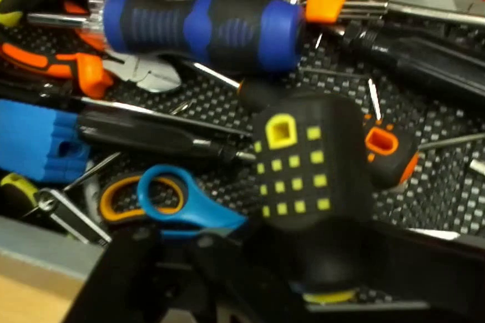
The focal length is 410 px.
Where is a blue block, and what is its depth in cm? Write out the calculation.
Pixel: (36, 142)
Opposite edges: (32, 180), (47, 108)
Span in the image = √((47 − 32)² + (180 − 108)²) = 74 px
Real span ≈ 4.9 cm
Distance from the camera = focal length × real span / span in the image = 410 × 4.9 / 74 = 27.1 cm
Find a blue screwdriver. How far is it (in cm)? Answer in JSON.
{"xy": [202, 31], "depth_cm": 22.2}
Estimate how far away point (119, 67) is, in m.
0.275
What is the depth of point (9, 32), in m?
0.313
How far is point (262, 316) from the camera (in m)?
0.081
